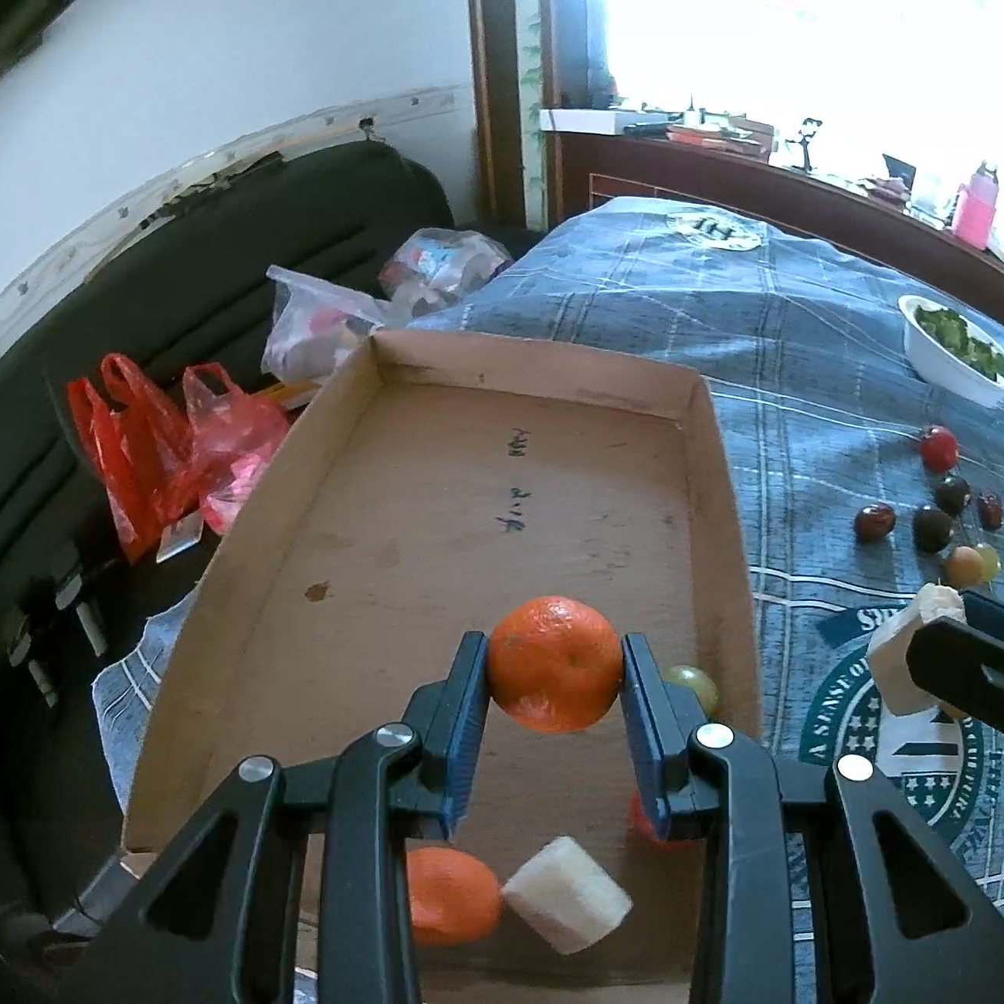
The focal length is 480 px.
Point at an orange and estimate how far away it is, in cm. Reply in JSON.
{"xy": [553, 656], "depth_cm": 10.2}
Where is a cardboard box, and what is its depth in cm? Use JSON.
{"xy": [454, 479], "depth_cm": 23.8}
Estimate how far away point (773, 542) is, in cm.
22.7
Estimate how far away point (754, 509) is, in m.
0.240
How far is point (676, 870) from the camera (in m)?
0.133
